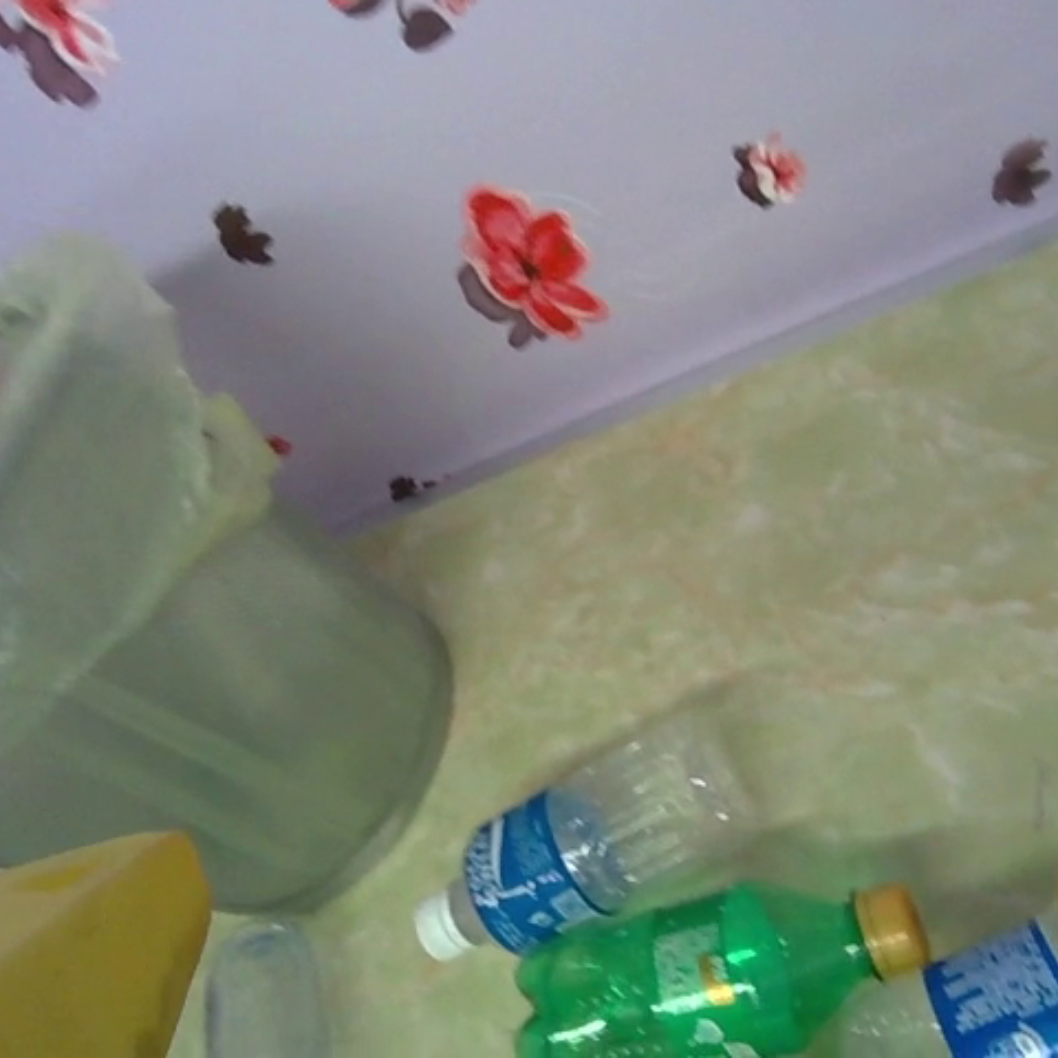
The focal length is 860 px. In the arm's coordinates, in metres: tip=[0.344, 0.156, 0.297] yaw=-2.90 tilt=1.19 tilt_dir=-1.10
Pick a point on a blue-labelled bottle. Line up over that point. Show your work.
Blue-labelled bottle: pixel (587, 849)
Spot straight below the gripper: below the image
Error right in the image ≈ -0.149 m
Error up in the image ≈ 0.098 m
Image right, in the arm's axes = (cos(yaw), sin(yaw)) = (cos(-2.90), sin(-2.90)) = (-0.971, -0.239)
Image up, in the arm's axes = (-sin(yaw), cos(yaw)) = (0.239, -0.971)
Move = error right · image right + error up · image up = -0.149 · (-0.971, -0.239) + 0.098 · (0.239, -0.971) = (0.168, -0.060) m
Target = tip + move = (0.344, 0.156) + (0.168, -0.060) = (0.512, 0.096) m
Distance to move = √(0.168² + (-0.060)²) = 0.178 m
Already lined up (within 0.02 m)? 0.178 ≥ 0.02, so no
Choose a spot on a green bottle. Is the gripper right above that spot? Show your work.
Green bottle: pixel (708, 975)
Spot straight below the gripper: below the image
Error right in the image ≈ -0.096 m
Error up in the image ≈ 0.042 m
Image right, in the arm's axes = (cos(yaw), sin(yaw)) = (cos(-2.90), sin(-2.90)) = (-0.971, -0.239)
Image up, in the arm's axes = (-sin(yaw), cos(yaw)) = (0.239, -0.971)
Move = error right · image right + error up · image up = -0.096 · (-0.971, -0.239) + 0.042 · (0.239, -0.971) = (0.103, -0.018) m
Target = tip + move = (0.344, 0.156) + (0.103, -0.018) = (0.447, 0.138) m
Distance to move = √(0.103² + (-0.018)²) = 0.105 m
Lined up (within 0.02 m)? 0.105 ≥ 0.02, so no
